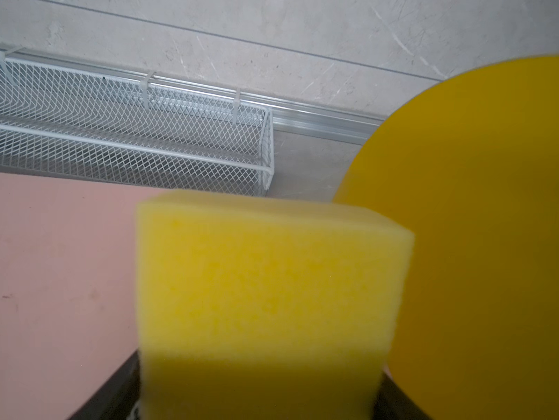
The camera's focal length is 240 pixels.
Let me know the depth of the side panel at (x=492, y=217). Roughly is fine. 10 cm
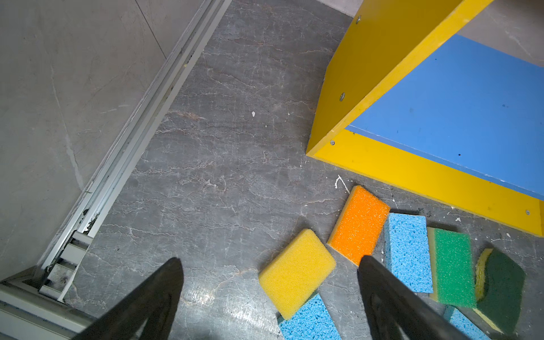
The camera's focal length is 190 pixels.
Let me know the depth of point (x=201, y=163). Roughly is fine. 34 cm
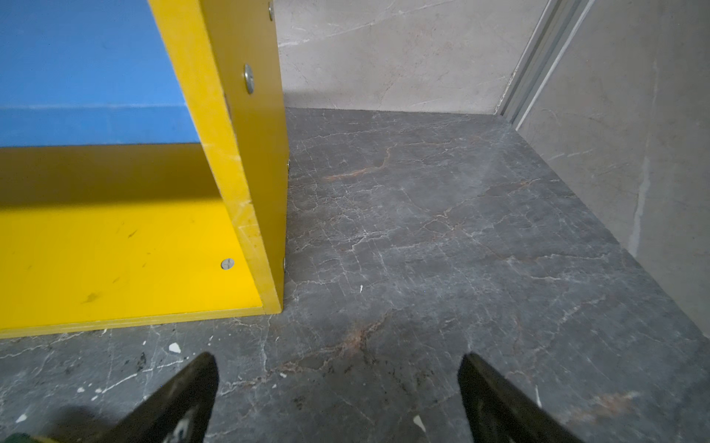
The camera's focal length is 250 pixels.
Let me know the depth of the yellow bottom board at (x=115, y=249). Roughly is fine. 20 cm
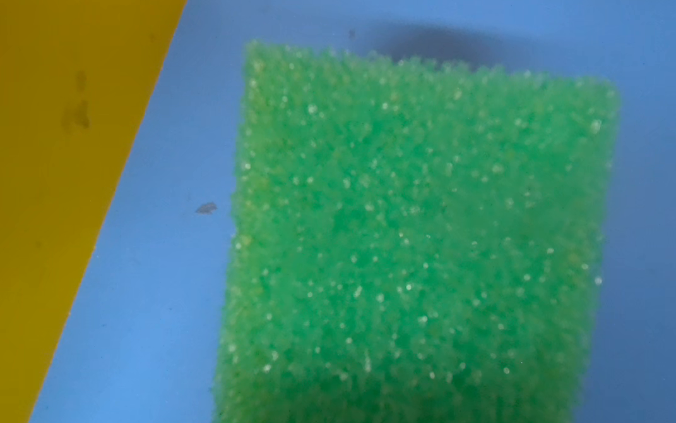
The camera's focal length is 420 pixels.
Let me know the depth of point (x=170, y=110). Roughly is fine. 15 cm
